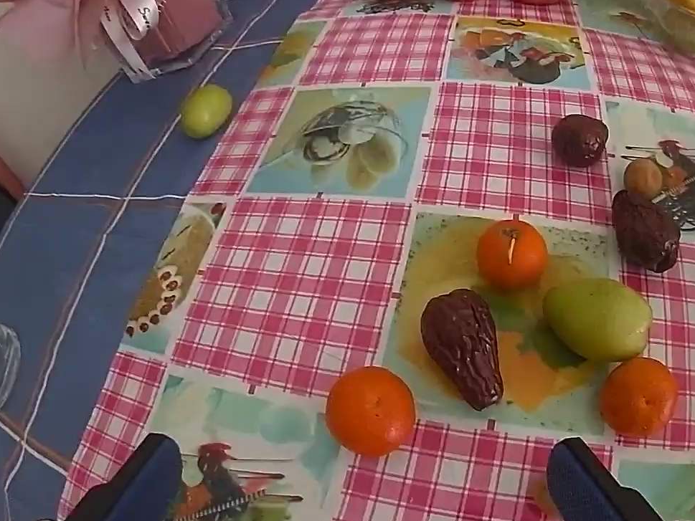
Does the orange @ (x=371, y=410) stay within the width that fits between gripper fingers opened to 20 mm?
no

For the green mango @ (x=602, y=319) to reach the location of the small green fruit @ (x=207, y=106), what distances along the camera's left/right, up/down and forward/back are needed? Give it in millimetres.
228 mm to the left, 170 mm up, 149 mm forward

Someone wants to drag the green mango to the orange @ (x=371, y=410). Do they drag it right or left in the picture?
left

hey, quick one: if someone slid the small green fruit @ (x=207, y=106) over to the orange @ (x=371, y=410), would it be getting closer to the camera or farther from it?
closer

